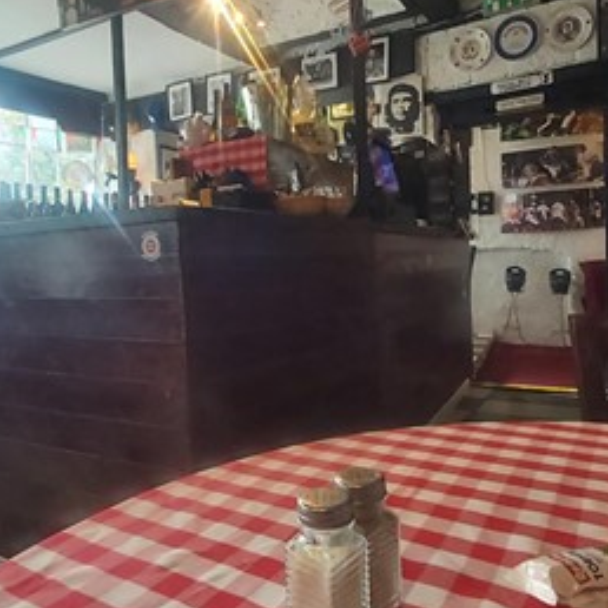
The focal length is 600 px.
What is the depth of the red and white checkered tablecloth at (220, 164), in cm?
206.1
